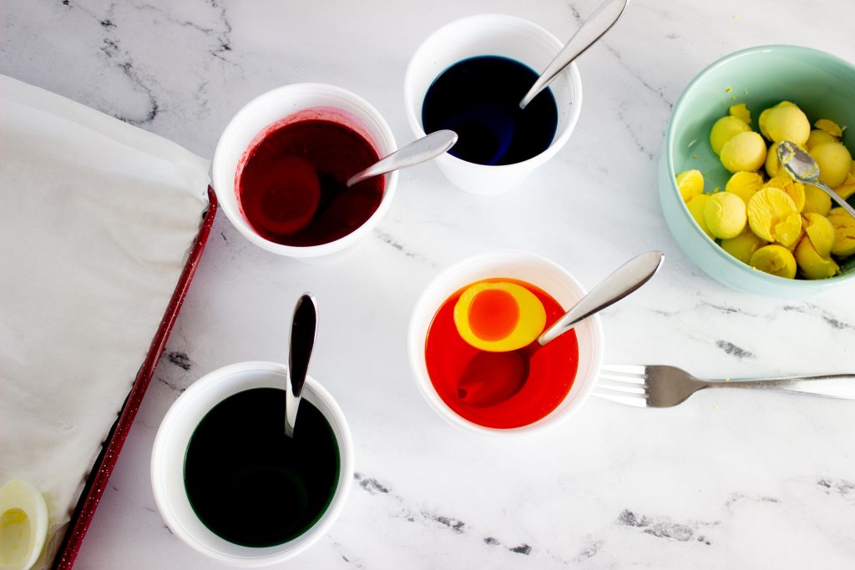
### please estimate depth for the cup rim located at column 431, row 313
497 mm

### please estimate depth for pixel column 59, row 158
520 mm

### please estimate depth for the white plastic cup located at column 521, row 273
501 mm

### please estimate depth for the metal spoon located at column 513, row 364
515 mm

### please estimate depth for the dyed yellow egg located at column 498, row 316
509 mm

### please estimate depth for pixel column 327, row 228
511 mm

